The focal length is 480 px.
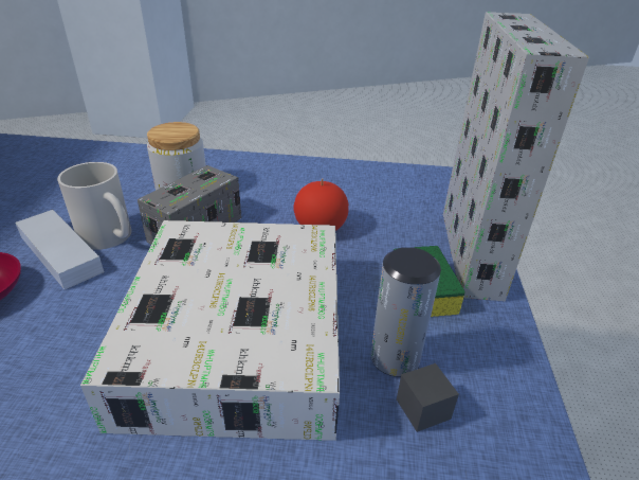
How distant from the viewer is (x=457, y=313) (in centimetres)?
57.2

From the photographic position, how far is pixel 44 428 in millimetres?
438

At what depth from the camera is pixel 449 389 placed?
44.1 centimetres

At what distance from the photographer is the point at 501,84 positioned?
1.634 feet

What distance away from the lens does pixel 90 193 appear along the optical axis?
2.009ft

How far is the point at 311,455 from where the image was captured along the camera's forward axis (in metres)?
0.425

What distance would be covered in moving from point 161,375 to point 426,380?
0.786 ft

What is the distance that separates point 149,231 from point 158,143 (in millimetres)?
140

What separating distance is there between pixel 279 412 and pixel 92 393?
6.26 inches

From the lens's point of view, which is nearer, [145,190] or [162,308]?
[162,308]

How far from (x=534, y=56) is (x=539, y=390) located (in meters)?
0.324

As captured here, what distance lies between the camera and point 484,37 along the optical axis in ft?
1.927

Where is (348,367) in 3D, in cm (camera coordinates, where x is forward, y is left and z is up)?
(50.7, -3.1, -13.5)

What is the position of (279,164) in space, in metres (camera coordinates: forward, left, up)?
(0.887, 0.074, 0.139)

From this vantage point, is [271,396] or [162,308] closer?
[271,396]

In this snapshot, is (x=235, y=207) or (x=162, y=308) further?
(x=235, y=207)

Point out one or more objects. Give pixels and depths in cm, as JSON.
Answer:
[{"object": "box", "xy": [507, 146], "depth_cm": 48.2}, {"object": "can", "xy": [403, 309], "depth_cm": 43.9}, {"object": "jar", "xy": [175, 152], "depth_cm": 71.2}, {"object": "block", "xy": [59, 249], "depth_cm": 61.5}]

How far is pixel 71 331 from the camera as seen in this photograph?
53.7 centimetres
